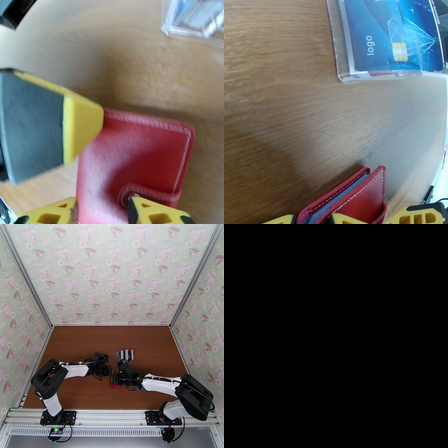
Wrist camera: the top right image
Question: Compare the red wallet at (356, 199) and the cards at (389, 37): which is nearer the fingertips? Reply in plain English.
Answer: In the comparison of the red wallet at (356, 199) and the cards at (389, 37), the gripper's nearest is the red wallet.

